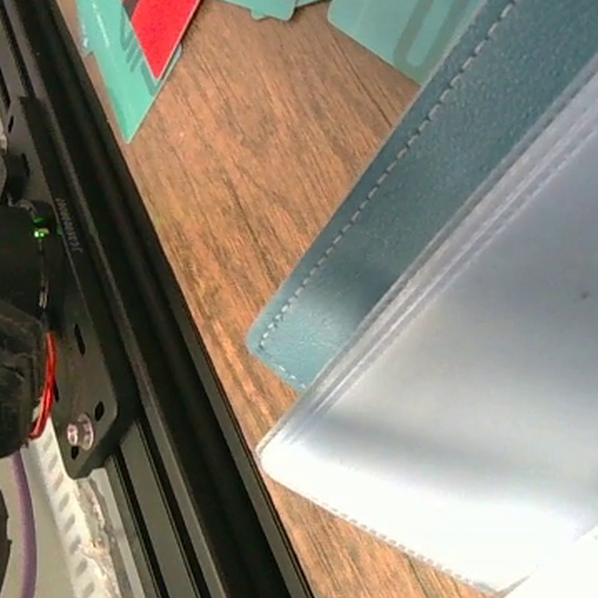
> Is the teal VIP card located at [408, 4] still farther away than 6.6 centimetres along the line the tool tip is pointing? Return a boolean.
true
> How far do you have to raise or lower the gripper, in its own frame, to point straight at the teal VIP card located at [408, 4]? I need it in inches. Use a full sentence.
The gripper's vertical error to the teal VIP card located at [408, 4], expressed in its own frame, is 2.6 inches up.
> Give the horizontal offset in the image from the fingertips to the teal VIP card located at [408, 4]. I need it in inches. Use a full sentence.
The sideways correction needed to align the end effector with the teal VIP card located at [408, 4] is 0.9 inches right.
